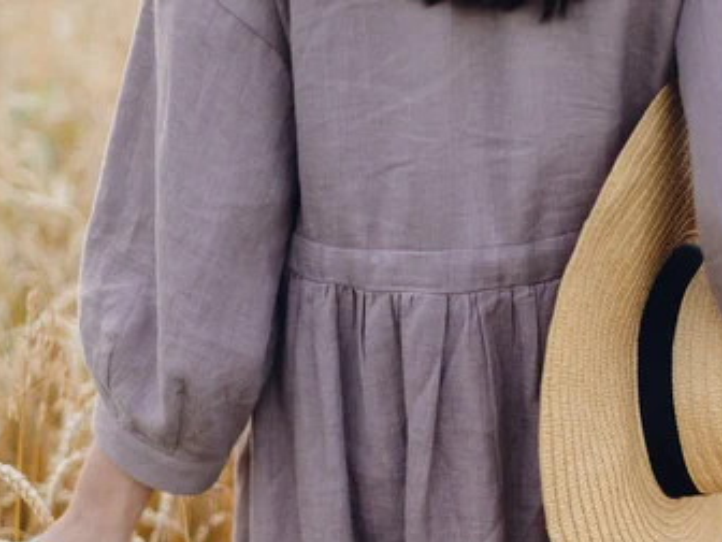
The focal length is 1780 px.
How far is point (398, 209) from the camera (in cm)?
127.7
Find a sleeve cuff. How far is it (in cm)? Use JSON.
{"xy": [151, 459], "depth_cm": 133.9}
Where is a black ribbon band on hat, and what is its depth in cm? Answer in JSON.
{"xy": [665, 373], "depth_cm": 131.9}
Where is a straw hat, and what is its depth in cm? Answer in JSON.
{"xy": [647, 414], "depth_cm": 132.9}
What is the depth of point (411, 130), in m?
1.259
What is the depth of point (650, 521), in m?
1.352
